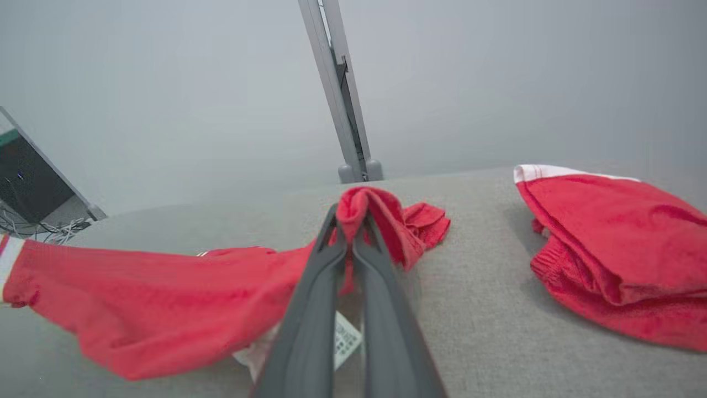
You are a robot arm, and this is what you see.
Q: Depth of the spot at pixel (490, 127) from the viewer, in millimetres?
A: 623 millimetres
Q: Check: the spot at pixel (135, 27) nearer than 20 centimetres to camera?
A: no
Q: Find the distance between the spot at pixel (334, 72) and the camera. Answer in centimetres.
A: 60.5 centimetres
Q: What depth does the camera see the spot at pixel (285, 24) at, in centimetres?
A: 54.9 centimetres
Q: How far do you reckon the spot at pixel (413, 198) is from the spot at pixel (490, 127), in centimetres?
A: 38.6 centimetres
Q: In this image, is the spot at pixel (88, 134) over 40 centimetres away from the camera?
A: yes
